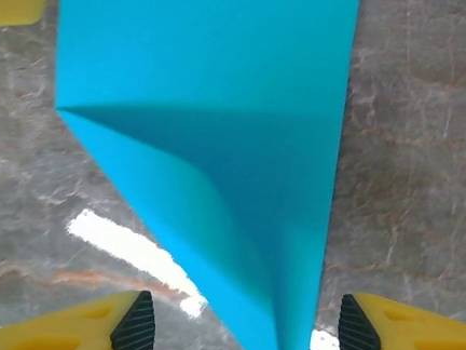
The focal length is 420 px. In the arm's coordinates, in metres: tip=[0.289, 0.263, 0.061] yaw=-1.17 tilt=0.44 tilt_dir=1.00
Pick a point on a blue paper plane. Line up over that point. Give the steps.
Blue paper plane: pixel (209, 9)
Going straight down, the gripper lands at: (281, 251)
Gap right in the picture ≈ -0.023 m
Gap up in the picture ≈ 0.076 m
Picture right, in the arm's axes = (cos(yaw), sin(yaw)) = (cos(-1.17), sin(-1.17)) = (0.390, -0.921)
Picture up, in the arm's axes = (-sin(yaw), cos(yaw)) = (0.921, 0.390)
Move = gap right × picture right + gap up × picture up = -0.023 × (0.390, -0.921) + 0.076 × (0.921, 0.390) = (0.061, 0.051) m
Goal = tip + move = (0.289, 0.263) + (0.061, 0.051) = (0.350, 0.314) m
Length of the move = √(0.061² + 0.051²) = 0.080 m
Lined up to begin with (within 0.02 m)? 0.080 ≥ 0.02, so no
